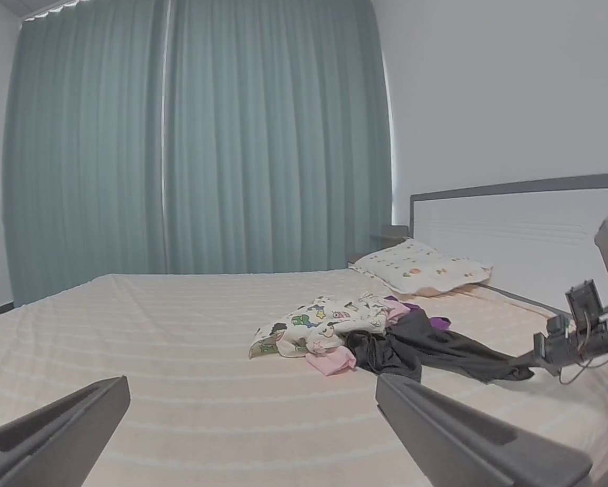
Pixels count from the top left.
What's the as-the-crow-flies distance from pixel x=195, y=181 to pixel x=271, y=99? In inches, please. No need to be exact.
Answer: I'd say 32 in.
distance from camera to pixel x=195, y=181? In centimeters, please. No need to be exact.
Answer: It's roughly 180 cm from the lens.
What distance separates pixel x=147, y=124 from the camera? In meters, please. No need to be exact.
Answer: Somewhere near 1.69 m.
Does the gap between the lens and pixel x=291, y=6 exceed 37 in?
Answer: yep
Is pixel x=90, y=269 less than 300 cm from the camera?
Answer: yep
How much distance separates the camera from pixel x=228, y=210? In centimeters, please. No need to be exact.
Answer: The depth is 187 cm.
